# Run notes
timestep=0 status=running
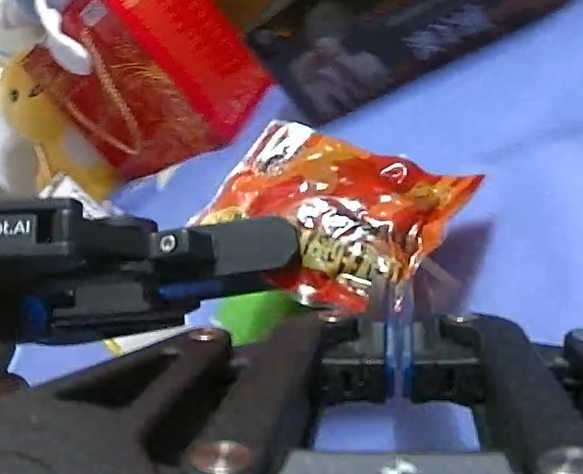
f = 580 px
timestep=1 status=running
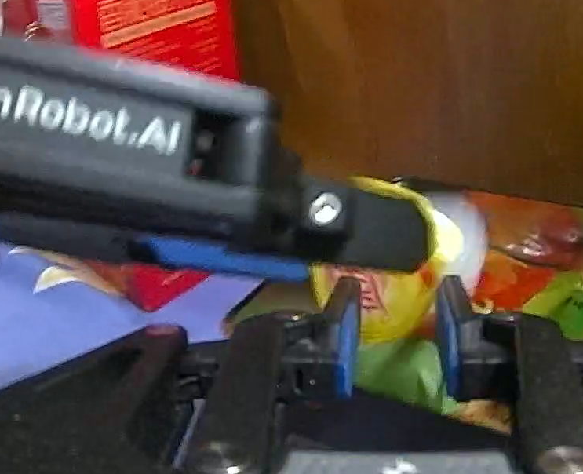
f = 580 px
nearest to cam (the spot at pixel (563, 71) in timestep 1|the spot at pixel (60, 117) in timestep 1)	the spot at pixel (60, 117) in timestep 1
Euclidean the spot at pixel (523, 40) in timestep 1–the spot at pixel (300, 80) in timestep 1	5.9 inches
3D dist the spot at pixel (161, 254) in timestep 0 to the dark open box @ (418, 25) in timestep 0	8.8 inches
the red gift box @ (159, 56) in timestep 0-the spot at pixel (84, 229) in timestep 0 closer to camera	the spot at pixel (84, 229) in timestep 0
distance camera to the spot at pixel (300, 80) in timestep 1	13.8 inches
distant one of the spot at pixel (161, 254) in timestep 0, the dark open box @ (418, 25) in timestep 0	the dark open box @ (418, 25) in timestep 0
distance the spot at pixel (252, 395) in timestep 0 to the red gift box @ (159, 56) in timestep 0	18.3 inches
